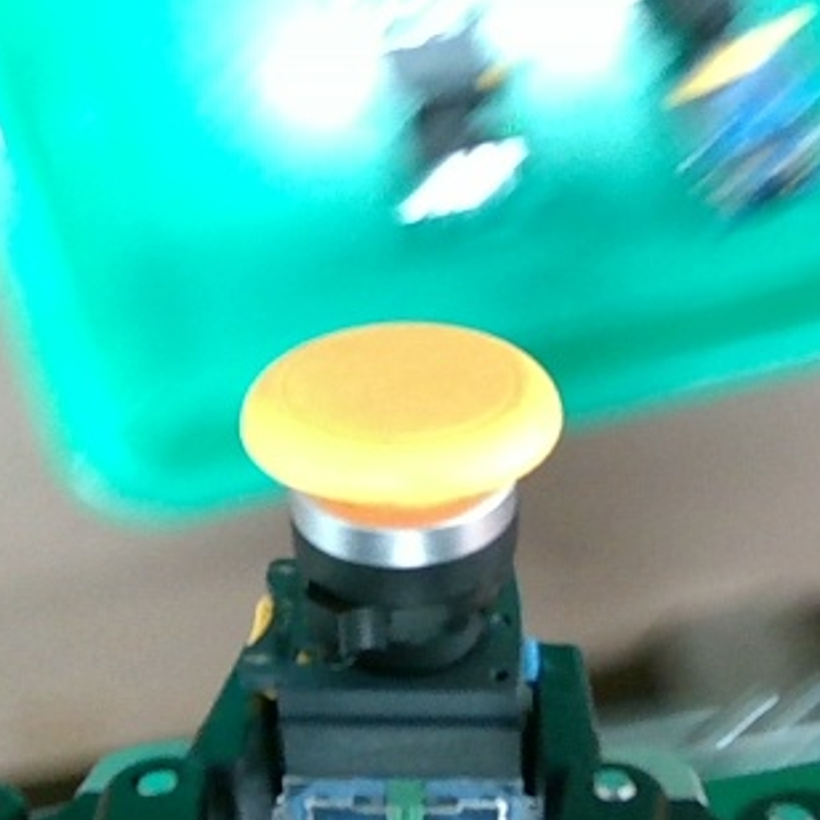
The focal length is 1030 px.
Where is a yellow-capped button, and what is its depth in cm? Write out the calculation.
Pixel: (400, 421)
Edge pixels: (243, 423), (560, 423)
Size in pixels = 560 - 243 = 317 px
Physical size: about 4.1 cm
Distance from the camera = focal length * physical size / size in pixels = 1030 * 4.1 / 317 = 13.3 cm
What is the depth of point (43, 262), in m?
0.269
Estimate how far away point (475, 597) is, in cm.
13.2
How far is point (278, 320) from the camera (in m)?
0.286
